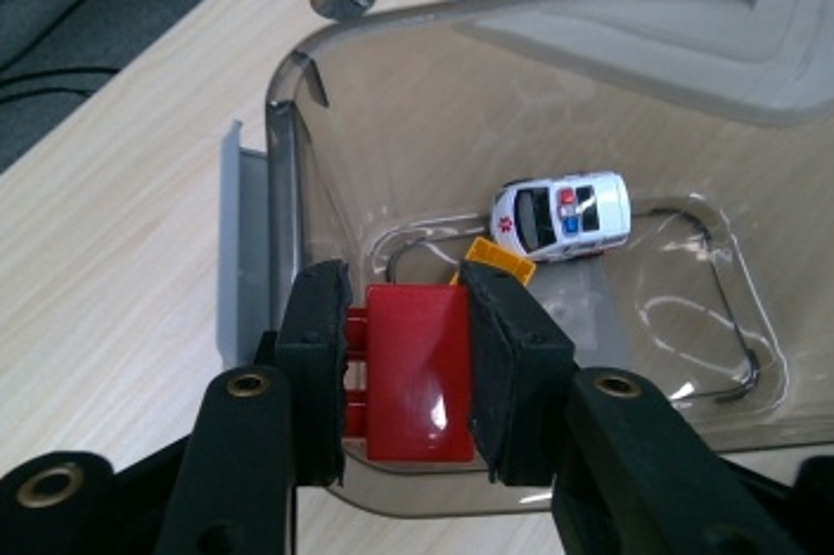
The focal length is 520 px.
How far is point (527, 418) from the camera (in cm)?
7.7
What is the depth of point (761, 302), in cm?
25.8
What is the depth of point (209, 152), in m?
0.329
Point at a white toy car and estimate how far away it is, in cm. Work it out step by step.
Location: (557, 217)
Opposite edges: (555, 179), (565, 257)
Size in the image = sqrt((565 - 555)**2 + (257 - 179)**2) = 79 px
Real size ~ 3.7 cm
Depth = focal length * real size / size in the image = 520 * 3.7 / 79 = 24.4 cm
